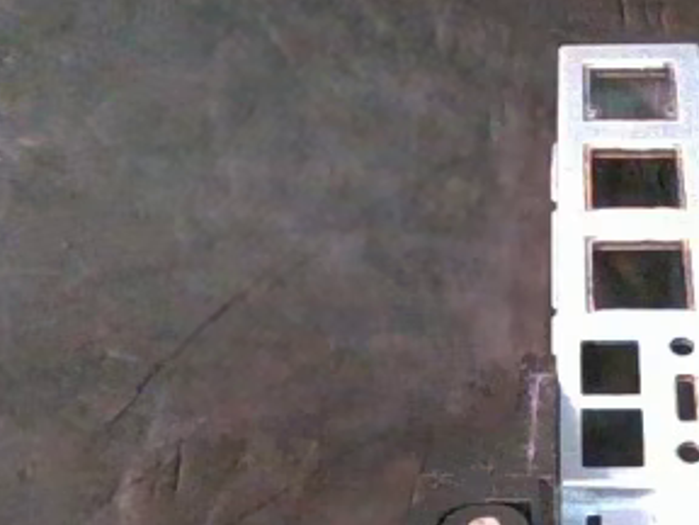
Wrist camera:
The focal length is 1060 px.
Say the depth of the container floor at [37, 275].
16.1 centimeters.

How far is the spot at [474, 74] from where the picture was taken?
20.2 centimeters.

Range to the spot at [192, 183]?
17.5 centimeters.

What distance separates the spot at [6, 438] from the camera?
15.0 centimeters.

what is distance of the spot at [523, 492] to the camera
12.2 centimeters.

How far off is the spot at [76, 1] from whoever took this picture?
18.2 centimeters.

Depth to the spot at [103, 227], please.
16.7 centimeters.

